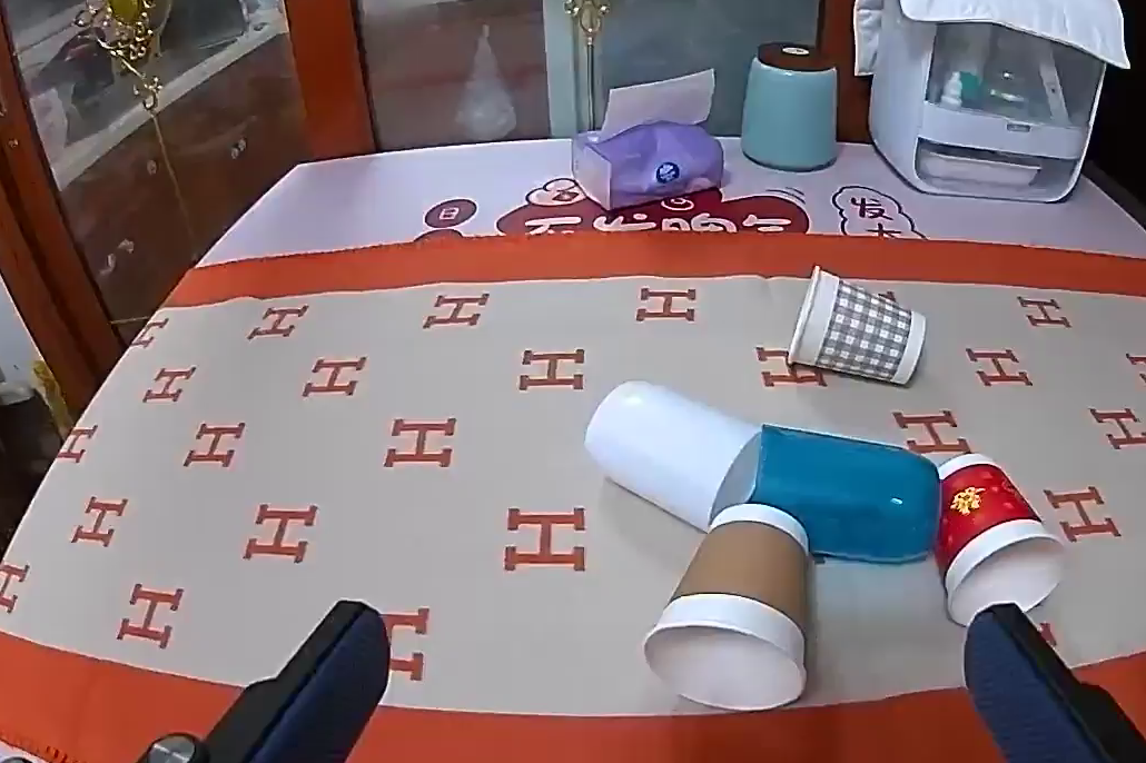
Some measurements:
Question: narrower than 2 inches, the grey-checked paper cup located at (857, 330)? Yes or no?
Answer: no

Question: From the white plastic cup located at (660, 447), how far is the blue translucent plastic cup located at (851, 492)?
Answer: roughly 4.1 inches

Question: Need the closer of the blue translucent plastic cup located at (851, 492) and the grey-checked paper cup located at (857, 330) to the camera.
Answer: the blue translucent plastic cup

Question: How far away from the viewer does the white plastic cup located at (660, 447) sit?
Answer: roughly 14.6 inches

